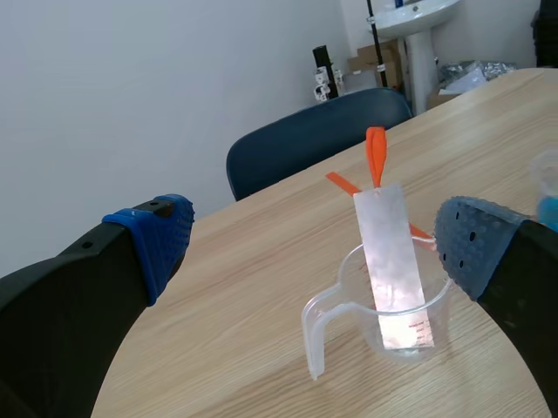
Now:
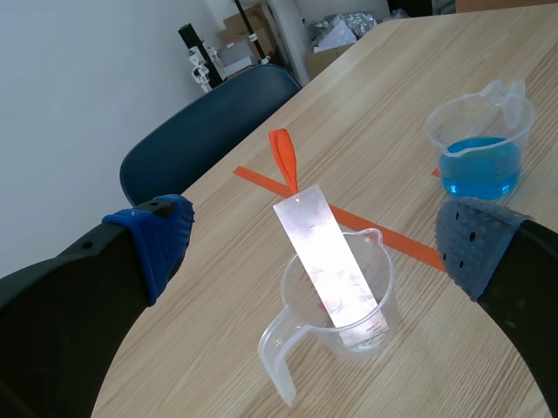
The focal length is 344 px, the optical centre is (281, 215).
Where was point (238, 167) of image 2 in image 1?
[331, 172]
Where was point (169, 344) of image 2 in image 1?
[227, 300]
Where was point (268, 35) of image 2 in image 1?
[396, 69]
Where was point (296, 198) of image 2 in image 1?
[376, 192]
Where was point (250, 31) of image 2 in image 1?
[380, 62]
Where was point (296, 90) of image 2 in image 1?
[409, 117]
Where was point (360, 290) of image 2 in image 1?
[414, 295]
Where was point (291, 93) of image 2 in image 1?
[403, 119]
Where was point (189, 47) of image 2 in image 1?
[318, 66]
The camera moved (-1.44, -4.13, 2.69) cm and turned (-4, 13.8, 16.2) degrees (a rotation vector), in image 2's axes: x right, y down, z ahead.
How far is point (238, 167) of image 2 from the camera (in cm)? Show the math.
In image 1: (331, 172)
Lens distortion: small
Without the rotation = (331, 172) rotated by (4, -13.8, -16.2) degrees = (231, 147)
Disparity in y = 147 - 167 = -20 px
Pixels from centre = 147 - 215 = -68 px
Depth = (focal length × move down - pixels from centre × move ahead) / disparity = (344 × (-4.13) - (-68) × 2.69) / (-20) = (-1420.72 - (-182.92)) / (-20) = -1237.8 / (-20) = 61.9 cm
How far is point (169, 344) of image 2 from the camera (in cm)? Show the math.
In image 1: (227, 300)
Lens distortion: small
Without the rotation = (227, 300) rotated by (4, -13.8, -16.2) degrees = (164, 304)
Disparity in y = 304 - 344 = -40 px
Pixels from centre = 304 - 215 = 89 px
Depth = (focal length × move down - pixels from centre × move ahead) / disparity = (344 × (-4.13) - 89 × 2.69) / (-40) = (-1420.72 - 239.41) / (-40) = -1660.13 / (-40) = 41.5 cm
